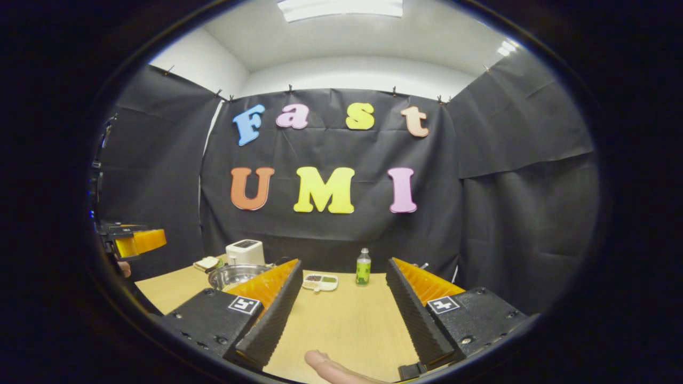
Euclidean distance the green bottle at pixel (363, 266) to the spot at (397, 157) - 779mm.
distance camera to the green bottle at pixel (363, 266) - 686mm.
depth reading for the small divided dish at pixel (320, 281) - 713mm.
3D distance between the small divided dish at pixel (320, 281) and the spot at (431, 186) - 908mm.
